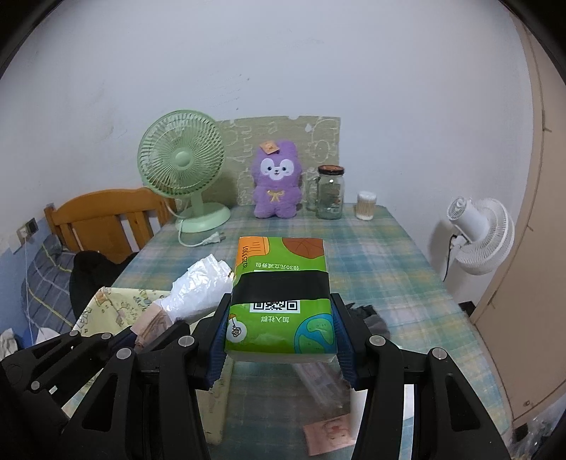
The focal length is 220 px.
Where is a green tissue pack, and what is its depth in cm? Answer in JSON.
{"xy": [295, 329], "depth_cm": 9.1}
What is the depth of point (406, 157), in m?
0.593
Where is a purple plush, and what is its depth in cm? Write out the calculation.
Pixel: (276, 173)
Endpoints: (254, 179), (298, 179)
Span in the image = 298 - 254 = 44 px
Physical span: about 12.4 cm
Distance = focal length * physical span / span in the image = 220 * 12.4 / 44 = 62.0 cm
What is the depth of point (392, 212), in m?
0.698
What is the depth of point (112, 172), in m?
0.626
